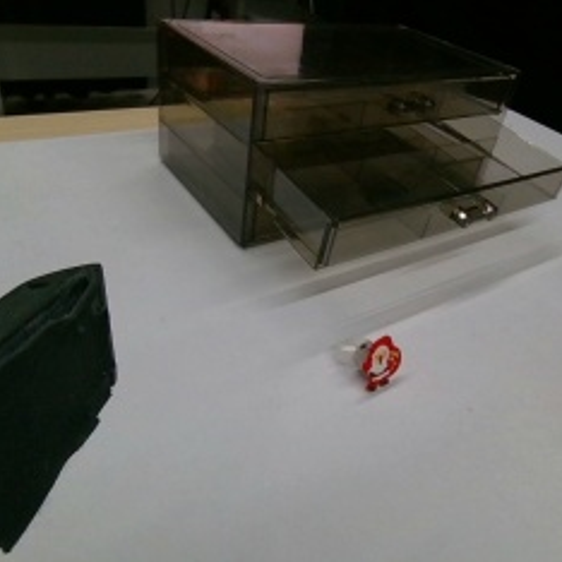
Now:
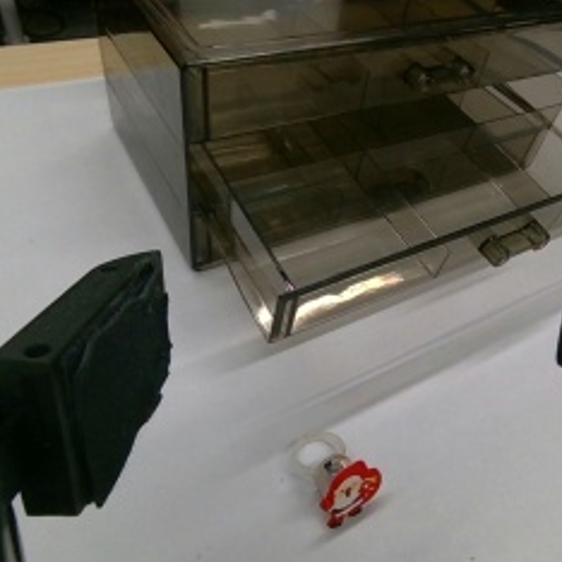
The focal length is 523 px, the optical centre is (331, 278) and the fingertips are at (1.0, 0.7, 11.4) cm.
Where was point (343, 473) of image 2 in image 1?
[376, 343]
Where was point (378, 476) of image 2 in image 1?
[399, 355]
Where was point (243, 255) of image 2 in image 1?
[289, 222]
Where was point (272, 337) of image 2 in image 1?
[318, 263]
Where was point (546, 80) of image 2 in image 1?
[481, 120]
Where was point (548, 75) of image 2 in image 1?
[484, 116]
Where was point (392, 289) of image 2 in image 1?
[393, 244]
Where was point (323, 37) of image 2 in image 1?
[337, 77]
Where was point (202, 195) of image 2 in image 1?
[259, 177]
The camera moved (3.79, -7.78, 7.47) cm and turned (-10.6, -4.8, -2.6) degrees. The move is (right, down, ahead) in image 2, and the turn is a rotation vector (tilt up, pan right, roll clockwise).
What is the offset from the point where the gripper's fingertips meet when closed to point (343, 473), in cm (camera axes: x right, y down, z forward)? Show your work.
In image 1: (376, 343)
Lens distortion: small
Without the rotation = (376, 343) rotated by (10.6, 4.8, 2.6) degrees = (419, 249)
Shift in y = 249 − 473 = -224 px
Pixels from centre = 249 − 278 = -29 px
Depth = (focal length × move down − pixels from centre × move ahead) / shift = (523 × (-7.78) − (-29) × 7.47) / (-224) = (-4068.94 − (-216.63)) / (-224) = -3852.31 / (-224) = 17.2 cm
Right of the camera = (x − centre x) × depth / focal length = (343 − 331) × 17.2 / 523 = 0.4 cm
Down from the camera = (y − centre y) × depth / focal length = (473 − 278) × 17.2 / 523 = 6.4 cm
From the fingertips = (right, down, depth) − fingertips = (0.4, 6.4, 17.2) − (1.0, 0.7, 11.4) = (-0.6, 5.7, 5.8) cm
Between the fingers? no
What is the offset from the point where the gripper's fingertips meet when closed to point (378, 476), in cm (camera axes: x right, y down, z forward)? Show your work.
In image 1: (399, 355)
Lens distortion: small
Without the rotation = (399, 355) rotated by (10.6, 4.8, 2.6) degrees = (442, 262)
Shift in y = 262 − 476 = -214 px
Pixels from centre = 262 − 278 = -16 px
Depth = (focal length × move down − pixels from centre × move ahead) / shift = (523 × (-7.78) − (-16) × 7.47) / (-214) = (-4068.94 − (-119.52)) / (-214) = -3949.42 / (-214) = 18.5 cm
Right of the camera = (x − centre x) × depth / focal length = (378 − 331) × 18.5 / 523 = 1.7 cm
Down from the camera = (y − centre y) × depth / focal length = (476 − 278) × 18.5 / 523 = 7.0 cm
From the fingertips = (right, down, depth) − fingertips = (1.7, 7.0, 18.5) − (1.0, 0.7, 11.4) = (0.7, 6.3, 7.1) cm
Between the fingers? no
